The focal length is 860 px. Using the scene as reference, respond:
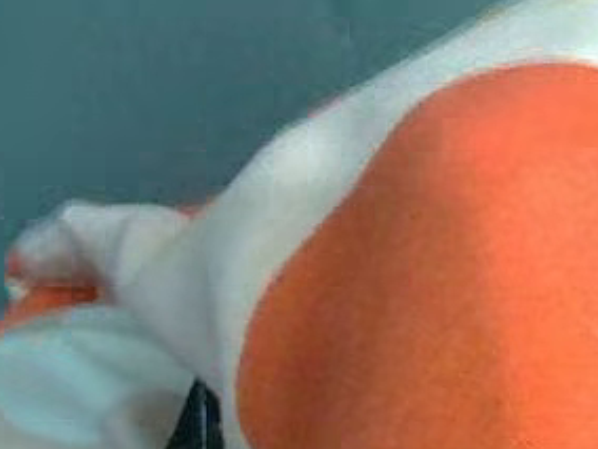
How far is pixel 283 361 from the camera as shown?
6.5 cm

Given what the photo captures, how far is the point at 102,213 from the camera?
0.426ft

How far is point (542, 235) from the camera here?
0.06 m

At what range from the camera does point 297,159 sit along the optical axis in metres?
0.07

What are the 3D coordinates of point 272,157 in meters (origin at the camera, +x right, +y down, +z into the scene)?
(-0.003, -0.006, 0.078)

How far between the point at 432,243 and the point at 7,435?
6.8 centimetres

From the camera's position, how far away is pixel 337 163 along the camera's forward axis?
7.1cm

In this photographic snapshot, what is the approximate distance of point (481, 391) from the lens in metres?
0.06

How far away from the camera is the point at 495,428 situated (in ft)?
0.18

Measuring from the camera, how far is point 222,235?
79mm

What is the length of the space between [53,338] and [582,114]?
0.264 ft

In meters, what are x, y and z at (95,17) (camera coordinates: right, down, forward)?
(-0.061, -0.061, 0.250)

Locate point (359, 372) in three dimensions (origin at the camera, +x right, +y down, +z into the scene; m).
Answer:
(0.004, 0.010, 0.060)

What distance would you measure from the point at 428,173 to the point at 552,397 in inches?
0.70

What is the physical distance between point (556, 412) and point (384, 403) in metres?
0.01

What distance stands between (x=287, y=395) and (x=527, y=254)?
0.02 m

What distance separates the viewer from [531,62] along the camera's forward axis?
0.250 feet
